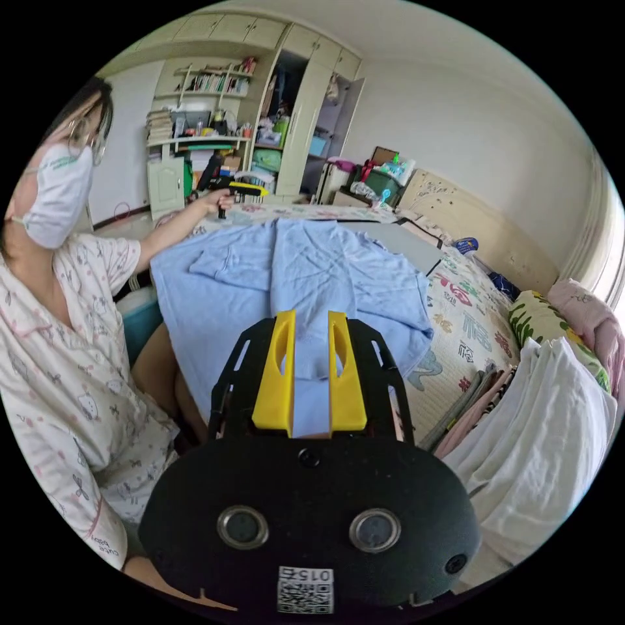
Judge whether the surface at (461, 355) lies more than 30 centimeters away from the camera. Yep.
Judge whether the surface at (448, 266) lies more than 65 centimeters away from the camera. Yep.
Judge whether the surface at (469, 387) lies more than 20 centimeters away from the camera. Yep.
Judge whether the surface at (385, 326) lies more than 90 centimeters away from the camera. Nope.
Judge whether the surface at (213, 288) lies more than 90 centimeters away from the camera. Nope.
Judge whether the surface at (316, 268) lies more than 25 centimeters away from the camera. Yep.
